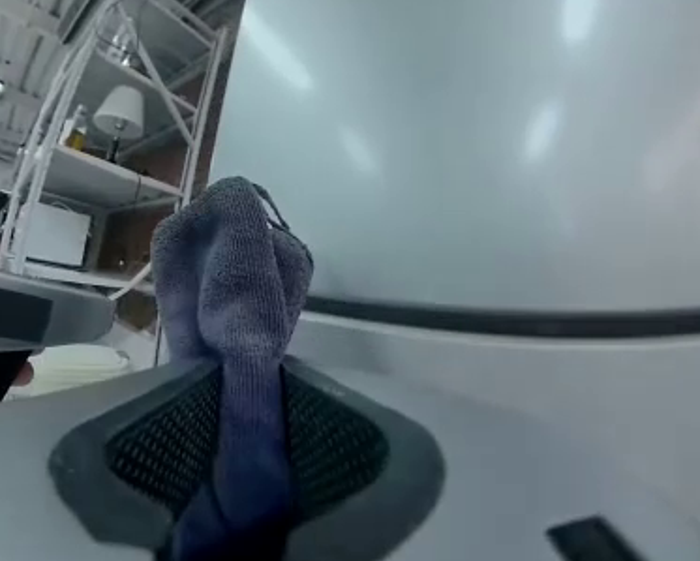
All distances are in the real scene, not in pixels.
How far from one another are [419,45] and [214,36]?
1512mm

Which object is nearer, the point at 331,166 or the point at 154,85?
the point at 331,166

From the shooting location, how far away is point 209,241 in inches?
3.79

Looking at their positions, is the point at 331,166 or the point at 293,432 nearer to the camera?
the point at 293,432

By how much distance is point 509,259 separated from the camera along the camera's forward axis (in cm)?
13.2

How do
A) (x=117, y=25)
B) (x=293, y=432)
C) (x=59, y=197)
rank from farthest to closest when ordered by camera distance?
(x=59, y=197), (x=117, y=25), (x=293, y=432)

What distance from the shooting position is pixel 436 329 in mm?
142

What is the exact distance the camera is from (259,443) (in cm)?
9.9

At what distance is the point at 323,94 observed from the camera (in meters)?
0.17

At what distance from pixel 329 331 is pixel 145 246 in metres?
1.47

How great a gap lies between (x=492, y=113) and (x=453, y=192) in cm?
5.0

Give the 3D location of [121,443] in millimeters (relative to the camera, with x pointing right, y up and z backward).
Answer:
(-49, -42, -50)

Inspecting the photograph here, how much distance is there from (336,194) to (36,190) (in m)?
0.94

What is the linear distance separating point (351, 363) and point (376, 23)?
0.743 ft

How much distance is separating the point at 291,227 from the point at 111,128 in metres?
1.18

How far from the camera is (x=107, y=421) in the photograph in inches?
2.01

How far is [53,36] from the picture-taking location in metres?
1.00

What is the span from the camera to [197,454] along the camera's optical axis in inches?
3.44

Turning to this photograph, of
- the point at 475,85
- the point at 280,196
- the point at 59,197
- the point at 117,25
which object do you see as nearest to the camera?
the point at 475,85

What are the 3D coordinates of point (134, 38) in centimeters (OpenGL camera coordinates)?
(-76.5, 92.3, -61.1)

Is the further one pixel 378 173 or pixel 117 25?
pixel 117 25

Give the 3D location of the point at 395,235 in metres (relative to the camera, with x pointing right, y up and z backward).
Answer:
(0.024, 0.022, -0.150)

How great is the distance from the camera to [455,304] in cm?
13.8
